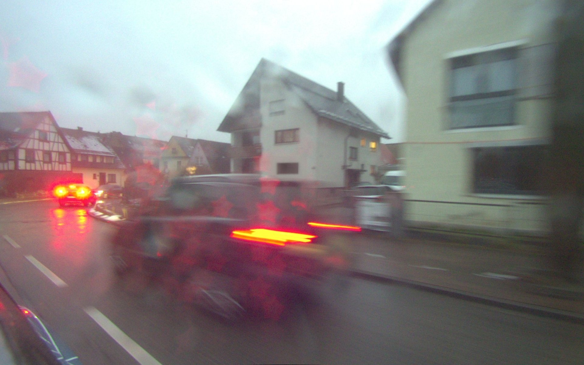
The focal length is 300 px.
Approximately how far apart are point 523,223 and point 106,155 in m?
50.5

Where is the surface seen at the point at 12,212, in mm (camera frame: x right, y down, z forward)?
(-15437, 1702, 17008)

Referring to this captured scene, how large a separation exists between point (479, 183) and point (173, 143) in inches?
2334

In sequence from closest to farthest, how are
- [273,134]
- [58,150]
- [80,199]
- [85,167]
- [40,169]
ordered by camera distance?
[80,199], [273,134], [40,169], [58,150], [85,167]

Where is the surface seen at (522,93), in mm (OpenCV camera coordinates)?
(6244, -2279, 8081)

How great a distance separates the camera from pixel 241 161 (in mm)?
33054

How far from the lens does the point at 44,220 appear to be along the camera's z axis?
13.6 meters

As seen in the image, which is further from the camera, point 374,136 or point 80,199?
point 374,136

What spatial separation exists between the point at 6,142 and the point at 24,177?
12.2ft

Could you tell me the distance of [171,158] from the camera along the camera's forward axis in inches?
2364

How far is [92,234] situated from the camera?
31.7ft

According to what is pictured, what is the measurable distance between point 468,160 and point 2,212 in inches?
912

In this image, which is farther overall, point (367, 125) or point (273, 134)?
point (367, 125)

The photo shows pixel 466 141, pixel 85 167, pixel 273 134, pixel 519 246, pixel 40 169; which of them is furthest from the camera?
pixel 85 167

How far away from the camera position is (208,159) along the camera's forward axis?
3785 cm

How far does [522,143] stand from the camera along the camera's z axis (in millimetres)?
8063

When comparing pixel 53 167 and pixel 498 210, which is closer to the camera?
pixel 498 210

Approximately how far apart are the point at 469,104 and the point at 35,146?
3870 cm

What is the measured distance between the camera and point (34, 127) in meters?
31.3

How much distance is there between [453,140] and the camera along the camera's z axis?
29.6 ft

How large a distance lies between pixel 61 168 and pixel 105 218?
27.2 meters

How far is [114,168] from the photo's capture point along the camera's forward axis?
47525 millimetres

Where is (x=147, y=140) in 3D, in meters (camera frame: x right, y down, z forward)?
(-29.60, -8.55, 64.40)
